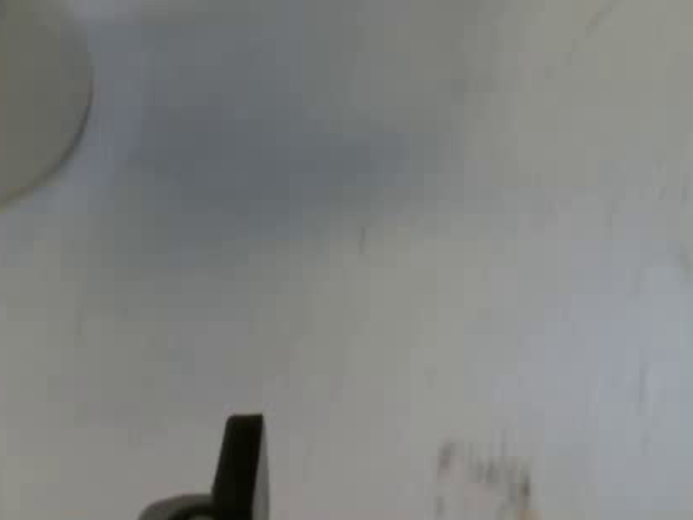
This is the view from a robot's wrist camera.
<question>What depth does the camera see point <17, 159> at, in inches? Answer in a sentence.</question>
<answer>From the lens, point <17, 159> is about 15.1 in away.</answer>
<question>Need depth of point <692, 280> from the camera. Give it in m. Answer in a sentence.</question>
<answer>The camera sees point <692, 280> at a depth of 0.371 m.</answer>
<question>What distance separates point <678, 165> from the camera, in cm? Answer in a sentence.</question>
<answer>The depth of point <678, 165> is 38.0 cm.</answer>
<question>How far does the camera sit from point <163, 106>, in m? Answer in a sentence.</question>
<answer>In this image, the depth of point <163, 106> is roughly 0.415 m.</answer>
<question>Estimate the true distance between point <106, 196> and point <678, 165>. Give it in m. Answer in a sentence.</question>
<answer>Taking depth into account, point <106, 196> and point <678, 165> are 0.221 m apart.</answer>
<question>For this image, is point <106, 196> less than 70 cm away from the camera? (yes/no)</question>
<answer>yes</answer>
